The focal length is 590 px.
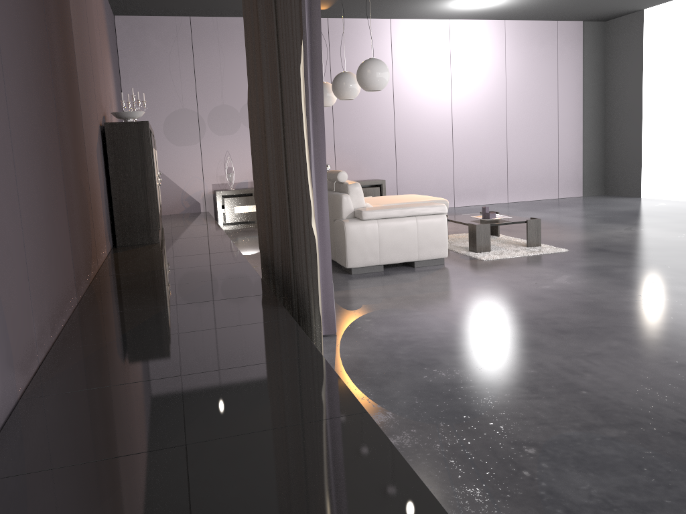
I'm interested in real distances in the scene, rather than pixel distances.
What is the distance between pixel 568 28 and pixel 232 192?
6.32 m

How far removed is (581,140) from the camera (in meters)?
10.3

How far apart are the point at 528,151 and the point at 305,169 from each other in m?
8.09

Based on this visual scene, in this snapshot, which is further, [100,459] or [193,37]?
[193,37]

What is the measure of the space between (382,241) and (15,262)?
10.7 feet

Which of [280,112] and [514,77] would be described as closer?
[280,112]

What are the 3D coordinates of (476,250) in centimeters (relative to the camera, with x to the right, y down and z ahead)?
(125, 21, 556)

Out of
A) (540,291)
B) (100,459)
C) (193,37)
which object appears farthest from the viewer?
(193,37)

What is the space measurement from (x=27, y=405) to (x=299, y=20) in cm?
187

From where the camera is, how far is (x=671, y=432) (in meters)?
2.07

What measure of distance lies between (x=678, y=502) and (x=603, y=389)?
2.62ft

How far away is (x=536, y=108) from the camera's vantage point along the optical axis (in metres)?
10.0

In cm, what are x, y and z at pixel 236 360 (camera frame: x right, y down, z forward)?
(-39, 48, 215)

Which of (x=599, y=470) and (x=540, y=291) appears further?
(x=540, y=291)

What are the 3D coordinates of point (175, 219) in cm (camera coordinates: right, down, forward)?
(-204, -10, 722)

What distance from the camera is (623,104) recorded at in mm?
10010

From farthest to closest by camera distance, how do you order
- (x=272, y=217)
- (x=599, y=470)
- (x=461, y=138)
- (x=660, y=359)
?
(x=461, y=138) → (x=272, y=217) → (x=660, y=359) → (x=599, y=470)

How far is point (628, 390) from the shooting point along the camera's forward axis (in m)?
2.43

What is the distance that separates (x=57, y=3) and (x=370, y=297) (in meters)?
2.66

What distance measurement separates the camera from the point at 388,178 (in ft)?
30.9

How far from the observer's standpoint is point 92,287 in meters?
3.55

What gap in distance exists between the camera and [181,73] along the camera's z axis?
836 centimetres

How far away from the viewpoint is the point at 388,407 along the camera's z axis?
7.85 feet
